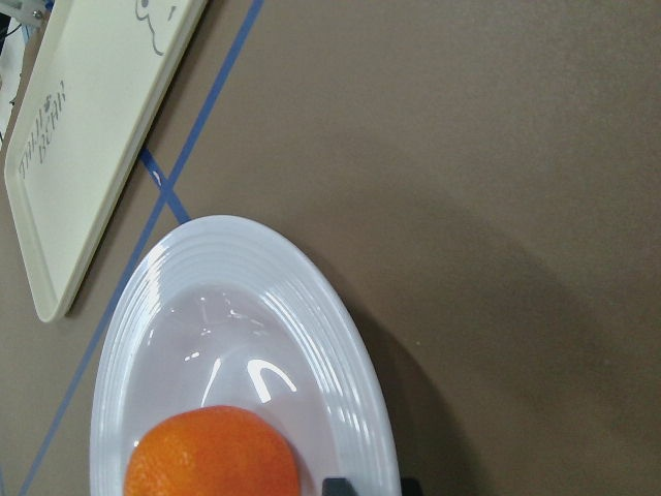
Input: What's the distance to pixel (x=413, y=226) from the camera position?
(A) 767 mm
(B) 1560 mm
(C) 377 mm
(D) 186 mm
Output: (D)
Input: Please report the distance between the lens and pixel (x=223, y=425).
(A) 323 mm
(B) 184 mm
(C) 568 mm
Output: (B)
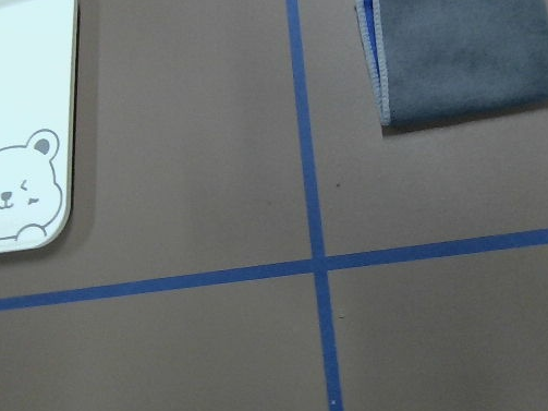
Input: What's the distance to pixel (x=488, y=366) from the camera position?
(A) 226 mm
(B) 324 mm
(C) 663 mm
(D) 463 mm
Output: (B)
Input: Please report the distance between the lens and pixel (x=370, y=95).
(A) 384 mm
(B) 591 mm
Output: (A)
